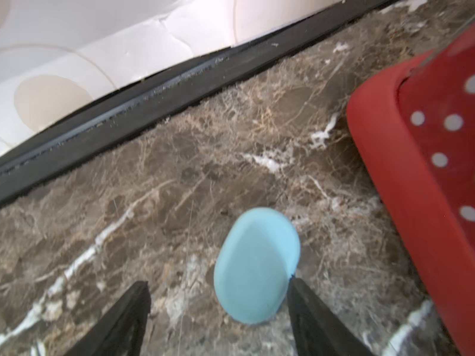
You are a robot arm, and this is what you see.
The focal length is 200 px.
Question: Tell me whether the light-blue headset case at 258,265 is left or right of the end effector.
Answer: right

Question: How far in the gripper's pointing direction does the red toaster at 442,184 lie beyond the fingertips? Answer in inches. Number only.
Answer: 0.7

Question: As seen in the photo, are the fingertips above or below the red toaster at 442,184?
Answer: below

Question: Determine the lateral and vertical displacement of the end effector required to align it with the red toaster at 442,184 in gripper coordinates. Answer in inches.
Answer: 4.0 to the right, 1.7 up

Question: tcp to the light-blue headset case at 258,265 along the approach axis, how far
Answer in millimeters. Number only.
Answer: 11

